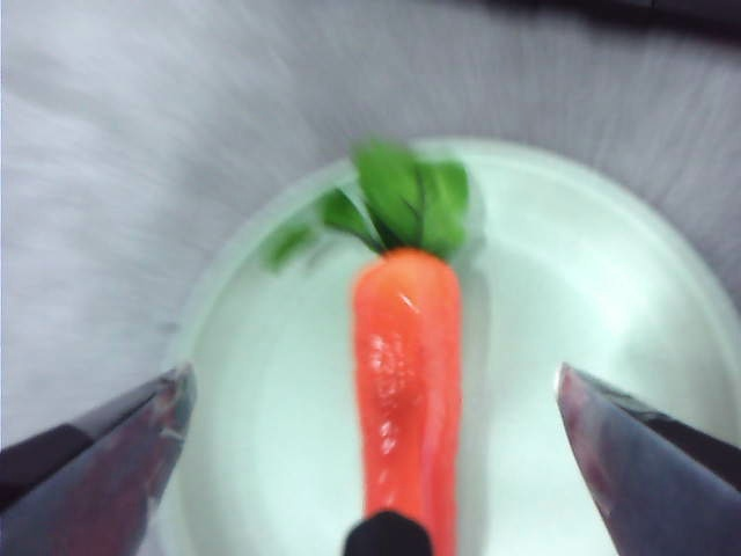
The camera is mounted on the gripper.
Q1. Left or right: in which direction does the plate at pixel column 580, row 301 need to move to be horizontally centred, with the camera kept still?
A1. left

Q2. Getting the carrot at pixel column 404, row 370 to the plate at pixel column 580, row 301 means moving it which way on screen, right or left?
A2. right

